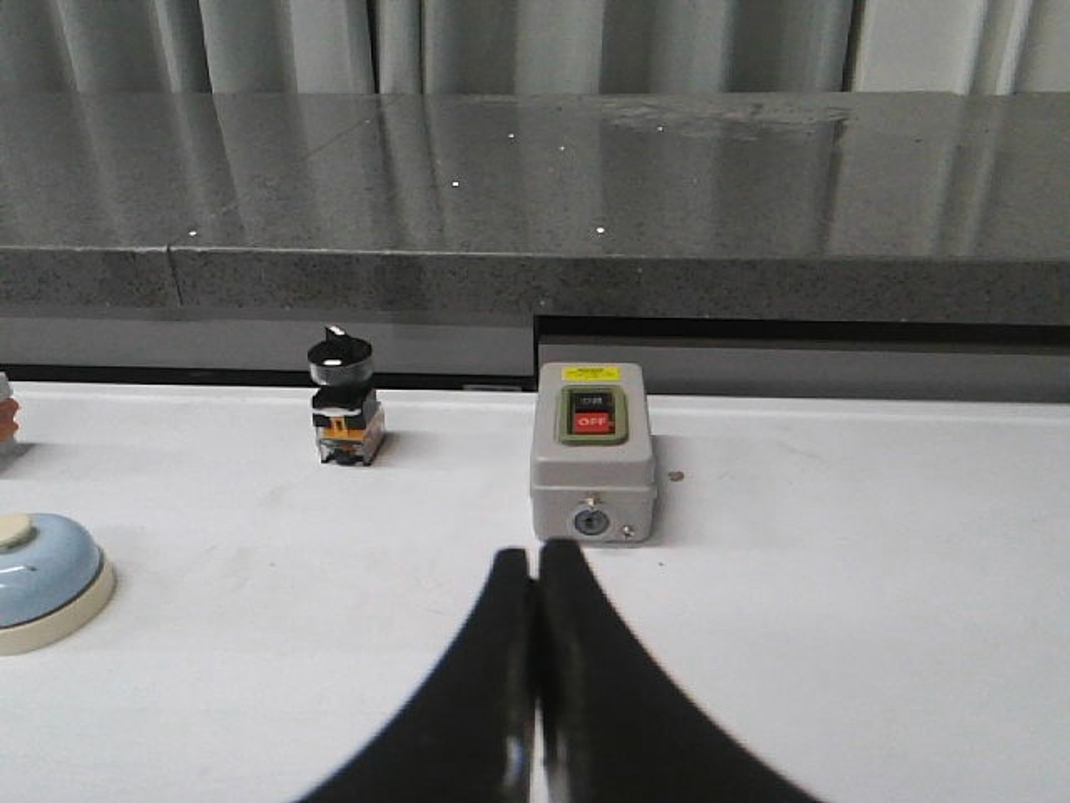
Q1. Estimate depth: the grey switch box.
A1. about 384 mm

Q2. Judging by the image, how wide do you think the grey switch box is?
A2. about 56 mm

